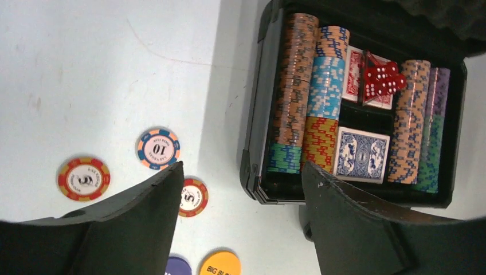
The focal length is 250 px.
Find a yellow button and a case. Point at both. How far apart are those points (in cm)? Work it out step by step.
Yellow button: pixel (222, 263), depth ≈ 27.3 cm
Case: pixel (395, 32), depth ≈ 29.6 cm
Offset in the image plane ≈ 33.9 cm
Depth offset = 29.6 − 27.3 = 2.3 cm
Straight-line distance = √(offset in the image plane² + depth offset²) = √(33.9² + 2.3²) = 34.0 cm
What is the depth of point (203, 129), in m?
0.26
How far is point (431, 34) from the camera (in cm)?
31.2
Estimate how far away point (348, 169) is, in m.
0.31
